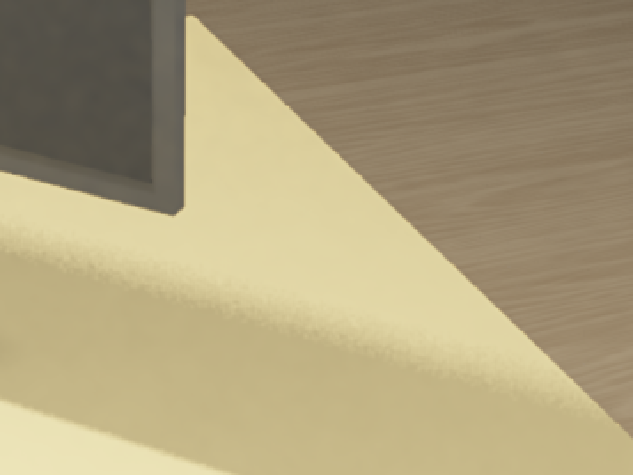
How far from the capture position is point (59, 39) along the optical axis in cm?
56.0

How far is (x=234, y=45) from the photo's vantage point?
284.8cm

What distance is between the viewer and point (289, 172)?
2.847 feet

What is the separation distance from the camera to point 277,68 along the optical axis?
276.7 centimetres

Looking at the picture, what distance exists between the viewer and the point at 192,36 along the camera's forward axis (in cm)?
102.9

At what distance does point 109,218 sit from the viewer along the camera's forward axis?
0.81 metres

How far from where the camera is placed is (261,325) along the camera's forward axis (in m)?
0.73
